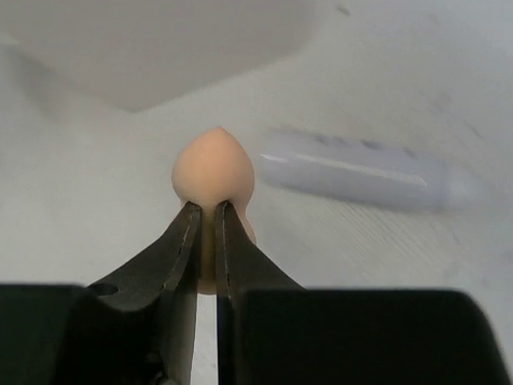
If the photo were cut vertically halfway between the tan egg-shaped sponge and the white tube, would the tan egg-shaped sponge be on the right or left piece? left
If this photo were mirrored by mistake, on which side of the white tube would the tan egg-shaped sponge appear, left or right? right
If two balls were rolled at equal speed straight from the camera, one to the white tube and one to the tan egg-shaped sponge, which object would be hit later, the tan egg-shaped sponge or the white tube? the white tube
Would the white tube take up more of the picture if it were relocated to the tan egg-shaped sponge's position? yes
